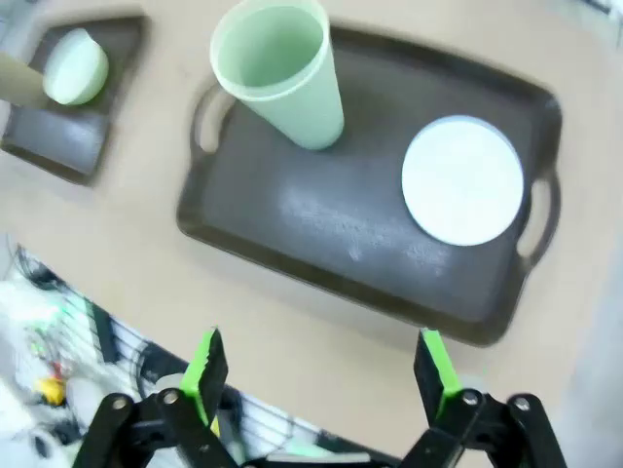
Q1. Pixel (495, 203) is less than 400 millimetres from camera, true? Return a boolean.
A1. True

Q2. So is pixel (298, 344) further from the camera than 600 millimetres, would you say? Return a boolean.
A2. False

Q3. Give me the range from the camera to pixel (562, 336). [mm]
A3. Roughly 323 millimetres

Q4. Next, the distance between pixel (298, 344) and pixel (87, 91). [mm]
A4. Roughly 474 millimetres

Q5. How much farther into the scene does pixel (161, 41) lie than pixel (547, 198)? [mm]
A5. Roughly 127 millimetres

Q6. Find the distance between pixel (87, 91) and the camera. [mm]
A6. Roughly 420 millimetres

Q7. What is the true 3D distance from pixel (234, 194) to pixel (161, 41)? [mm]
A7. Roughly 283 millimetres

